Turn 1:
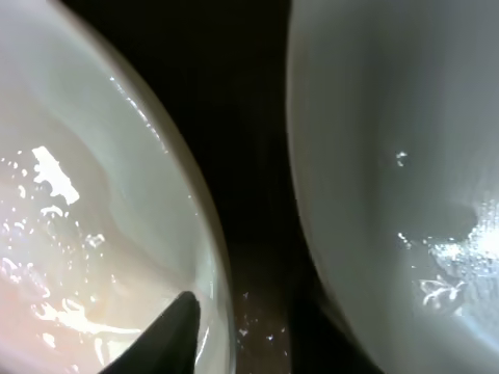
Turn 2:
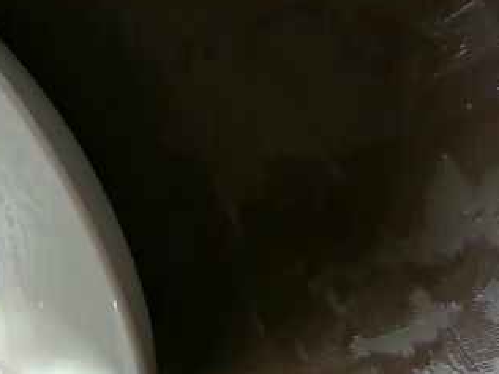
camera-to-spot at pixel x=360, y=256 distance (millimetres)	86
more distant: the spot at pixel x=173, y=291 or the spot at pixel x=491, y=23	spot at pixel x=173, y=291
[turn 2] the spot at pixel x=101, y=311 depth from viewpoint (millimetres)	97
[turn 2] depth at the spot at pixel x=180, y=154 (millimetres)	90
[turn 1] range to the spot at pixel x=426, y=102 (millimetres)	71
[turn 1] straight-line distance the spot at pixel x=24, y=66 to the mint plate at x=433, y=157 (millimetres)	102
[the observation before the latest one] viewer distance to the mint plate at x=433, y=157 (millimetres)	74
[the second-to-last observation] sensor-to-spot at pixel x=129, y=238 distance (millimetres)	97
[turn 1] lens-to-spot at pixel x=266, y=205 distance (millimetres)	89
